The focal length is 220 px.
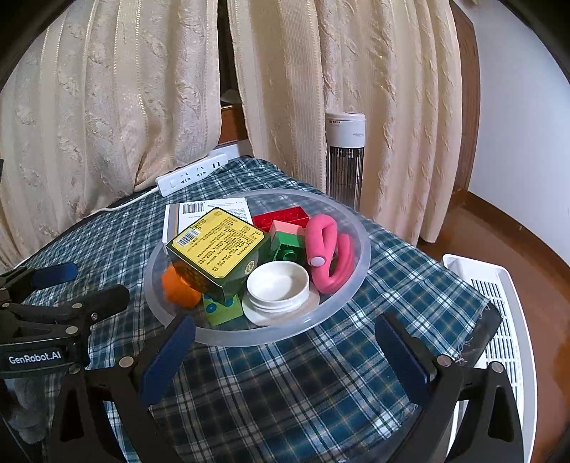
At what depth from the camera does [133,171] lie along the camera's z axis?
421mm

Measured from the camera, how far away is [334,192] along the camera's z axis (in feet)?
2.086

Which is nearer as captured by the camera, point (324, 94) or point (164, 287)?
point (164, 287)

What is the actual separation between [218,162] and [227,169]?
0.030 meters

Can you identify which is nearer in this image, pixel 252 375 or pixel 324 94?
pixel 252 375

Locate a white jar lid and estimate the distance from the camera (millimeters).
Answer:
(278, 287), 173 millimeters

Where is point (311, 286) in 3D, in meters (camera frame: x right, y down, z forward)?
(0.020, 0.029, 0.177)

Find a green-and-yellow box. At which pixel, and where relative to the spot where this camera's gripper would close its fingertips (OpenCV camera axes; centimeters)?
[217, 249], offset (-5.5, -3.7, 3.7)

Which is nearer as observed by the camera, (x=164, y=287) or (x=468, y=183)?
(x=164, y=287)

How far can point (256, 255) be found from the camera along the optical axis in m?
0.179

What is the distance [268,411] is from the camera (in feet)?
0.375

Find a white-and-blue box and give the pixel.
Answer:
[233,206]

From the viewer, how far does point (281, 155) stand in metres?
0.596

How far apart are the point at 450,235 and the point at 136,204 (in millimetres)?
1884

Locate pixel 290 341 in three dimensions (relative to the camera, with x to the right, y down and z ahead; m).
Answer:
(0.003, 0.070, 0.159)

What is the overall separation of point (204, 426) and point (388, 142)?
876 millimetres

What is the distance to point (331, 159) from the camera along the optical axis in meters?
0.575

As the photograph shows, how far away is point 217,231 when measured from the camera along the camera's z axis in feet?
0.589

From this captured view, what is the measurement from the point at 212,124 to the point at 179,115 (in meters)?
0.086

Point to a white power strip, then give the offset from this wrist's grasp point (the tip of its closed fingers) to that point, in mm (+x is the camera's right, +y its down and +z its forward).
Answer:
(192,175), offset (-222, -215, 334)

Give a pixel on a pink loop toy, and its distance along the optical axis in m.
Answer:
[330,255], 0.184 m

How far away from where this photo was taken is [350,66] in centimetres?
54.7

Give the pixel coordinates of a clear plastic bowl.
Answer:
[356,278]
